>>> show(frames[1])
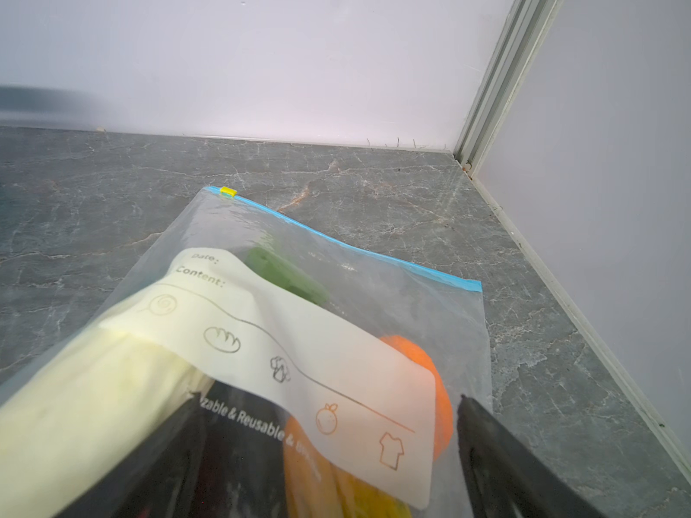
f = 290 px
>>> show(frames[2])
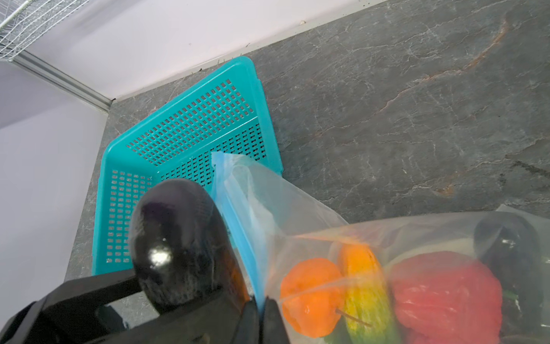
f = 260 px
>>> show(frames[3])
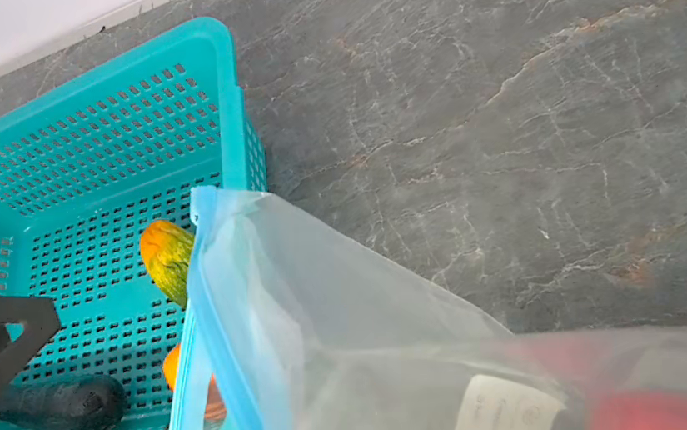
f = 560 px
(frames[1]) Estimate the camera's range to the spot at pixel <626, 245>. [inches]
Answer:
Around 10.3 inches.
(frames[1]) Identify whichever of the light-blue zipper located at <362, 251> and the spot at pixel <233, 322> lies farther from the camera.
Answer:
The light-blue zipper located at <362, 251>, I'd say.
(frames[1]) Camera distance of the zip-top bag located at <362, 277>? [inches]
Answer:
Around 10.0 inches.
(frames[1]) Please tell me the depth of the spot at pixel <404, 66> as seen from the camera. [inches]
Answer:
Depth: 15.3 inches.
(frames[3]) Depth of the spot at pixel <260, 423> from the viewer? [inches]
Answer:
I'd say 3.8 inches.
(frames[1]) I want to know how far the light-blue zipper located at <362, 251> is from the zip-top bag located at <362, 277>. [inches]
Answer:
Approximately 1.2 inches.
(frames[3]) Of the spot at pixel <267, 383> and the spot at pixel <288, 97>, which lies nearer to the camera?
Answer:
Closer: the spot at pixel <267, 383>
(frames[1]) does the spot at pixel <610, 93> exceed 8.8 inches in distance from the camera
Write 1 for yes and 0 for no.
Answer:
1
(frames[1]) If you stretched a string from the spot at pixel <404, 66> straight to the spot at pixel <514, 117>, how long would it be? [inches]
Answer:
That's roughly 6.2 inches.
